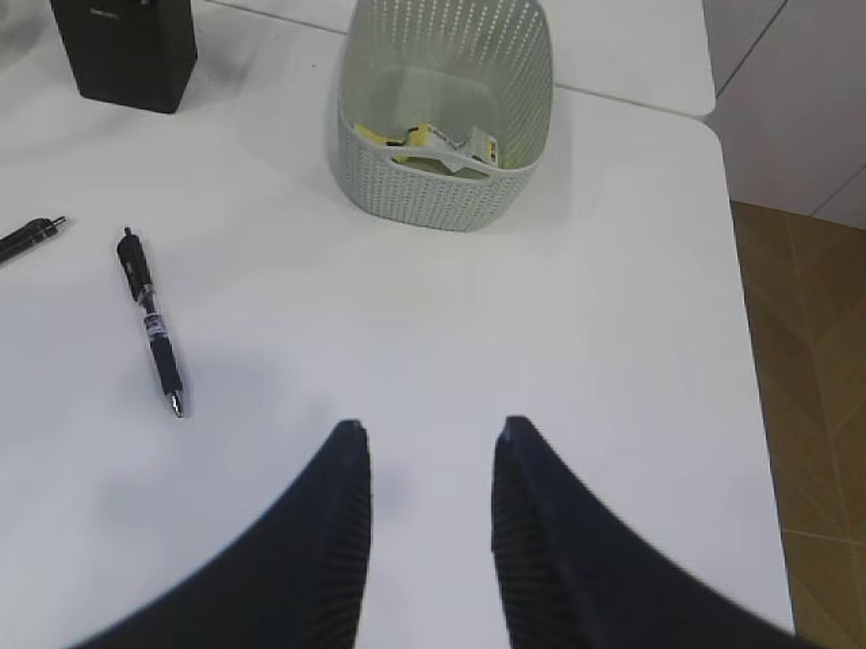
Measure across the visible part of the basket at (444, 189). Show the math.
Real size ≈ 16.1 cm
Edges: (335, 113), (549, 117)
Apparent size = √((549 - 335)² + (117 - 113)²) = 214 px
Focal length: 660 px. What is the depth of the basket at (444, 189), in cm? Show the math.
Distance from the camera = focal length × real size / apparent size = 660 × 16.1 / 214 = 49.7 cm
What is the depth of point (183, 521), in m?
0.385
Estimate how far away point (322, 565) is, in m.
0.074
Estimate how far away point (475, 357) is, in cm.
47.3
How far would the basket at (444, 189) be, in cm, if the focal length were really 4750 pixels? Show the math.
Distance from the camera = focal length × real size / apparent size = 4750 × 16.1 / 214 = 357.4 cm
